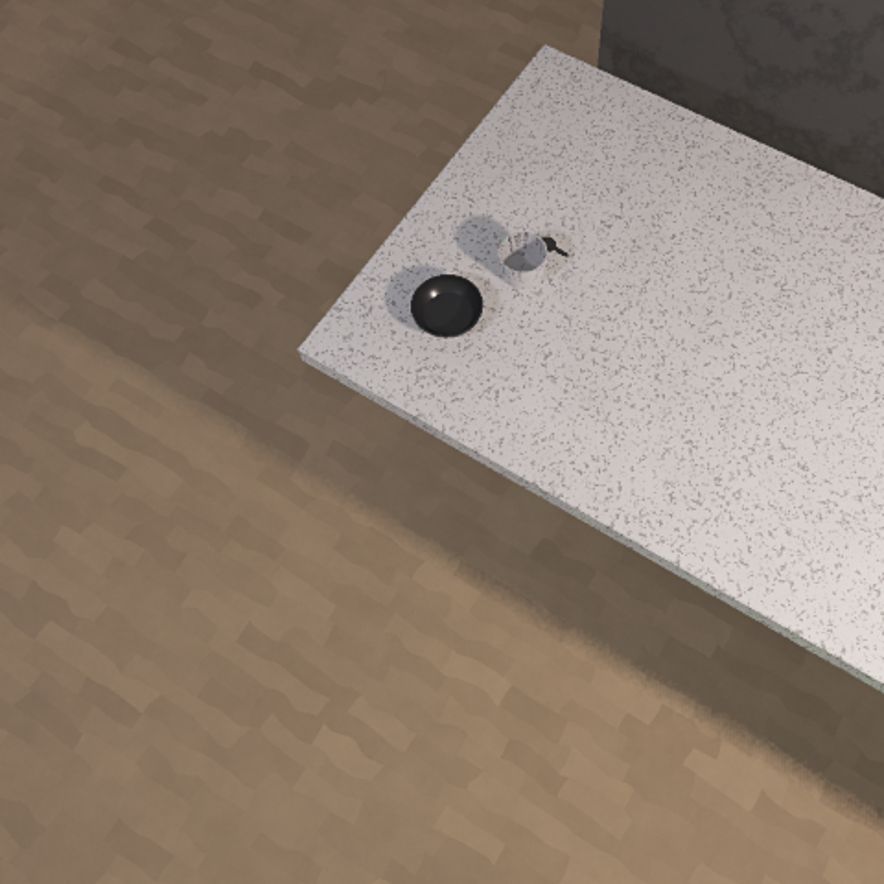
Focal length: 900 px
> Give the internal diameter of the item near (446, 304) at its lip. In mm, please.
Roughly 76 millimetres.
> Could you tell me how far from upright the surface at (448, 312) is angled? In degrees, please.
Roughly 90 deg.
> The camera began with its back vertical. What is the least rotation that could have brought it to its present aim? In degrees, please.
Roughly 66 deg.
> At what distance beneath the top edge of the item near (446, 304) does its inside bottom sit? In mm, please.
Roughly 18 millimetres.
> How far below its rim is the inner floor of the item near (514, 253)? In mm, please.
Roughly 33 millimetres.
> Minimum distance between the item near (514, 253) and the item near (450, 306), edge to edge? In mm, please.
Roughly 35 millimetres.
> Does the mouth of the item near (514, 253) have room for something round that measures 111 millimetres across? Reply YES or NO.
NO.
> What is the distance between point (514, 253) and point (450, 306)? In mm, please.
Roughly 100 millimetres.
